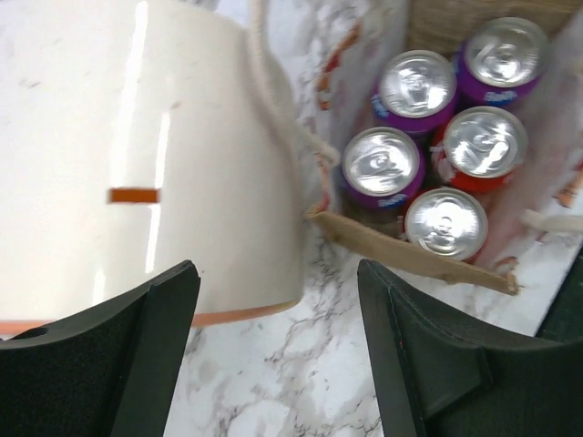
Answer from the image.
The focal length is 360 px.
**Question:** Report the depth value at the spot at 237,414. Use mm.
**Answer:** 387 mm

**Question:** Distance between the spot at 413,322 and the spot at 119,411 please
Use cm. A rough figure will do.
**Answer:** 7 cm

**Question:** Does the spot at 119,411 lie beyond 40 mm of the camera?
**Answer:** yes

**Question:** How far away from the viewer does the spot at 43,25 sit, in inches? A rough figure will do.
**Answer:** 7 in

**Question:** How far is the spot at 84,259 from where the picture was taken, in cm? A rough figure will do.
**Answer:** 16 cm

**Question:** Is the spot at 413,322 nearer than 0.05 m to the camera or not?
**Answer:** no

